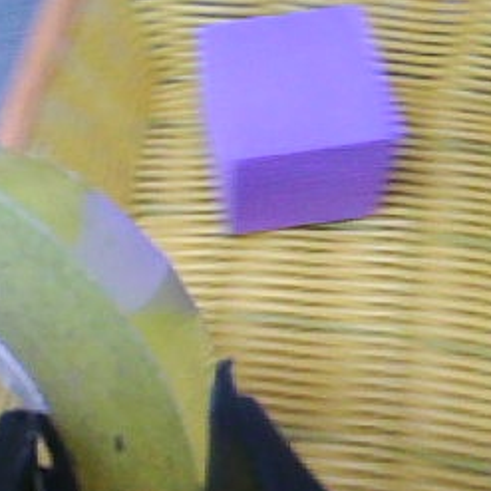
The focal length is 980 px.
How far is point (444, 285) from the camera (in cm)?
37.9
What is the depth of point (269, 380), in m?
0.369
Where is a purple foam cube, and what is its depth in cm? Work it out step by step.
Pixel: (303, 114)
Edge pixels: (289, 14), (317, 221)
Span in the image = √((317 - 289)² + (221 - 14)²) = 209 px
Physical span ≈ 8.0 cm
Distance from the camera = focal length · physical span / span in the image = 980 · 8.0 / 209 = 37.5 cm
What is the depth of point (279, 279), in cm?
38.5
